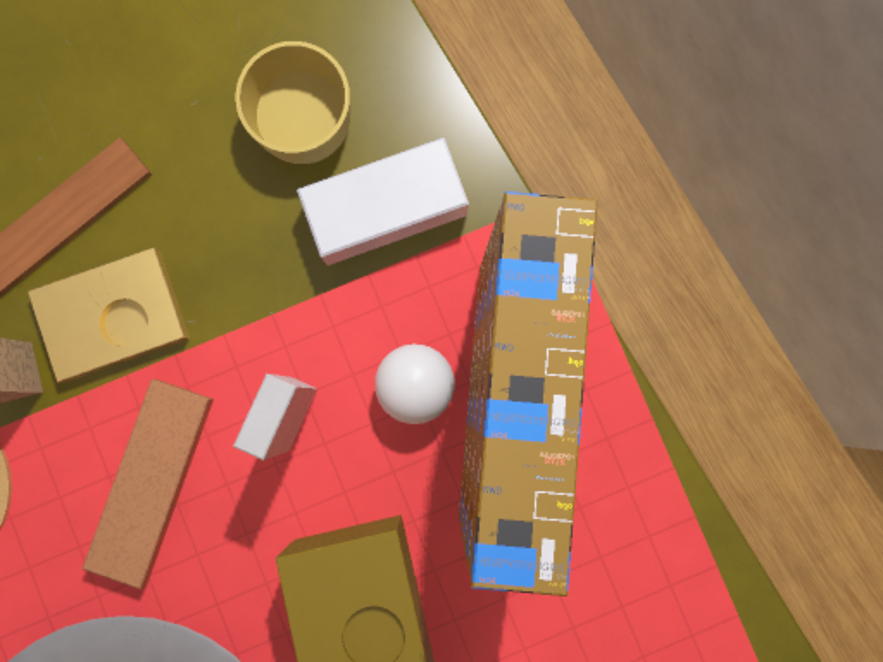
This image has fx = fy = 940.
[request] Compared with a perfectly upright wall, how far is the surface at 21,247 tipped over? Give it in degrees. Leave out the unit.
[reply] 90
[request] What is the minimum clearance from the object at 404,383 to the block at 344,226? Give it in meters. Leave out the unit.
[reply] 0.059
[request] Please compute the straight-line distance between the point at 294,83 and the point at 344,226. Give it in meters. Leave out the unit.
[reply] 0.098
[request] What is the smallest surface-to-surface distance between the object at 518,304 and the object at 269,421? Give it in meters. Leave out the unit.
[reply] 0.084
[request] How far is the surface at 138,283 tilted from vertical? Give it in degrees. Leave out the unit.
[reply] 90
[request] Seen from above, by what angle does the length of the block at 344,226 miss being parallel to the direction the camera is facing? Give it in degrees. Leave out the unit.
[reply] 65
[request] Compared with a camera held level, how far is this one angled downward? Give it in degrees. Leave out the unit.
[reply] 86
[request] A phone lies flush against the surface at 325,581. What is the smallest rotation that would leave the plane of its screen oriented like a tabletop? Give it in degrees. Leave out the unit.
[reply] 0
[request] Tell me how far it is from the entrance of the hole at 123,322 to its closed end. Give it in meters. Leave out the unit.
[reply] 0.008
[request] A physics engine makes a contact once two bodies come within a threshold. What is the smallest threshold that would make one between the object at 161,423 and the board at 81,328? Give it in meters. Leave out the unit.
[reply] 0.016
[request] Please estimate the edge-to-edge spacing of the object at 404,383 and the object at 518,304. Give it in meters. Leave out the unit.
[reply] 0.009
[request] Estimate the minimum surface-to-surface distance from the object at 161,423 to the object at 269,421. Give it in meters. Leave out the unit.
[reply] 0.034
